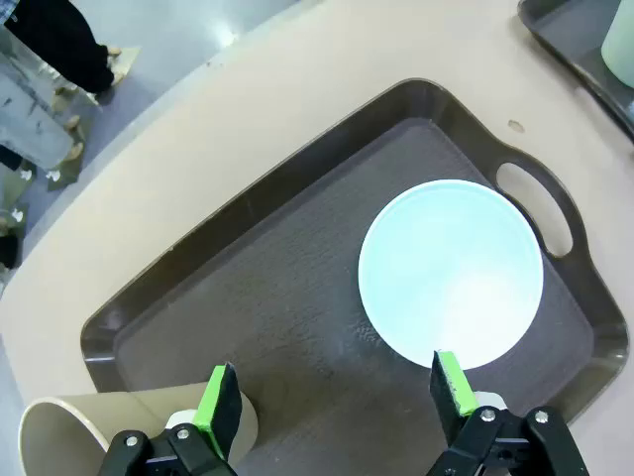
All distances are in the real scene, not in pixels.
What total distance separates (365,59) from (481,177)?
156 mm

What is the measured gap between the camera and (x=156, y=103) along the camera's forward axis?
151.4 centimetres

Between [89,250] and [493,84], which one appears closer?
[493,84]

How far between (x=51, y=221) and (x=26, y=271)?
156.6 centimetres

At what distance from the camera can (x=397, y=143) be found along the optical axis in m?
0.283

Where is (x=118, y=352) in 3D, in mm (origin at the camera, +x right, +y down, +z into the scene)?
(-184, 102, 291)

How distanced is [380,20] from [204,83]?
197 millimetres

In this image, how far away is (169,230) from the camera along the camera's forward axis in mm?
308

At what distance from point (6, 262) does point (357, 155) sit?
2.061 meters

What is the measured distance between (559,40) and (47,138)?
5.958 ft

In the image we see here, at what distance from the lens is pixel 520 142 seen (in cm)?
26.5

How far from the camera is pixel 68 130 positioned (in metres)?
1.577

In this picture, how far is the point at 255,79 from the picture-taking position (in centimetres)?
32.8

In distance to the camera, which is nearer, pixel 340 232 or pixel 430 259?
pixel 430 259

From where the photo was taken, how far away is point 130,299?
0.282 metres

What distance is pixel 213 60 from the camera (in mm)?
1509

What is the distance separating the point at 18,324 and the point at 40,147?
1.398 metres

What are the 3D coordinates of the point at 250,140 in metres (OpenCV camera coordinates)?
(-0.059, -0.093, 0.313)

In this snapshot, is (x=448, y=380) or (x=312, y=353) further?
(x=312, y=353)

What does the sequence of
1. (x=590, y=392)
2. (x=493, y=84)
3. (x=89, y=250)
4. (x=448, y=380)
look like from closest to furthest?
(x=448, y=380) < (x=590, y=392) < (x=493, y=84) < (x=89, y=250)

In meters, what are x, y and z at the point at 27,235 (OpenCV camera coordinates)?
(-1.608, -0.045, 1.543)

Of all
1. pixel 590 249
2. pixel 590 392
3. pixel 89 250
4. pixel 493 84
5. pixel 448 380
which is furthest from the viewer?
pixel 89 250

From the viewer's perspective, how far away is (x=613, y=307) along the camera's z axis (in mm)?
199
